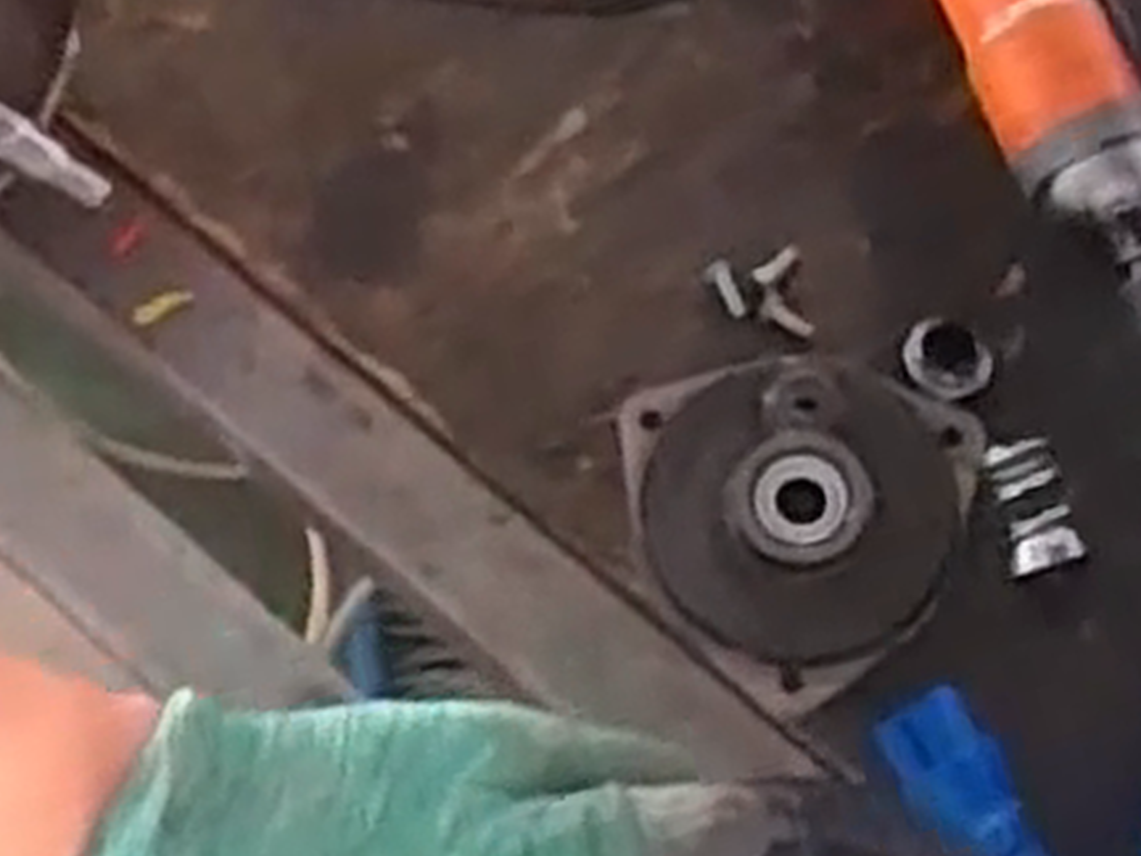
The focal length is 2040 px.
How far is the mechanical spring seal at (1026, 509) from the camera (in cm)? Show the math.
Edge pixels: (1015, 438), (1052, 577)
Actual span ≈ 3.8 cm
Span in the image = √((1052 − 1015)² + (577 − 438)²) = 144 px
Distance from the camera = focal length × actual span ÷ span in the image = 2040 × 3.8 ÷ 144 = 53.8 cm
